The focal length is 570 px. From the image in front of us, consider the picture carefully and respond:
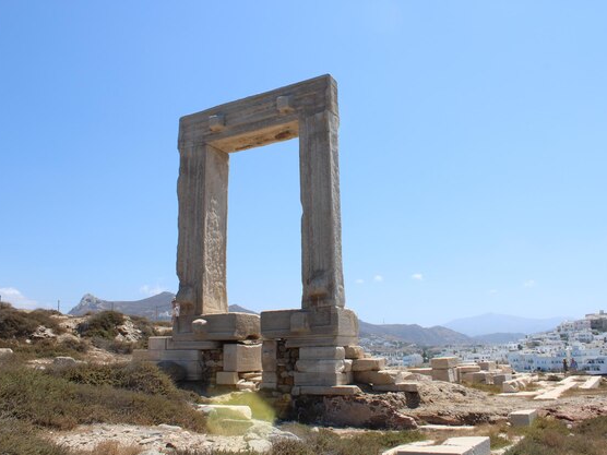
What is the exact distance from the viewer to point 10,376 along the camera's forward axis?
6954 mm

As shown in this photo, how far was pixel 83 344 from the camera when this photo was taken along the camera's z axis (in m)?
22.2

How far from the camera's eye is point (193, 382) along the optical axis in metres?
11.9

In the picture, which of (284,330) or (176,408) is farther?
(284,330)

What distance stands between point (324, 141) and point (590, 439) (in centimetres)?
683

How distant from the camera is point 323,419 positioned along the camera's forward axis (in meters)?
9.83

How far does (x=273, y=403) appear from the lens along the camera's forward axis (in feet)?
34.6

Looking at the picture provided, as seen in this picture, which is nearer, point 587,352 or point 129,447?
point 129,447

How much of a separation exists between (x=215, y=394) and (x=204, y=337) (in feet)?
4.22

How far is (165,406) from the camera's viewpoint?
776 cm

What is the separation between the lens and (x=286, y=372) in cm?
1078

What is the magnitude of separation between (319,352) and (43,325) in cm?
1957

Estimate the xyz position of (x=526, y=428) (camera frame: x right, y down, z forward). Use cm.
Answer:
(324, 291, 823)

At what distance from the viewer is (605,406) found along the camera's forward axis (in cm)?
1022

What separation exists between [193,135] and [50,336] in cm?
1529

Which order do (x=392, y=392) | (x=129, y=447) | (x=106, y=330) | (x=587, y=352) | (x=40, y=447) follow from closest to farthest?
(x=40, y=447) → (x=129, y=447) → (x=392, y=392) → (x=106, y=330) → (x=587, y=352)

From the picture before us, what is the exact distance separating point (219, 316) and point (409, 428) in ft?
15.1

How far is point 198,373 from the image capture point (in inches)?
469

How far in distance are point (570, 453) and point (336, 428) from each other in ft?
12.4

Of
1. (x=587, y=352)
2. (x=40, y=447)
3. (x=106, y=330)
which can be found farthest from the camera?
(x=587, y=352)

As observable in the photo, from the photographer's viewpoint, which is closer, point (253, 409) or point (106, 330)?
point (253, 409)

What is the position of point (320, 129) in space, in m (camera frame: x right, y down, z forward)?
(0.34, -1.97, 11.44)

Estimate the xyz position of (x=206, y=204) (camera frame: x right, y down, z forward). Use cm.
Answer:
(-219, -52, 1291)
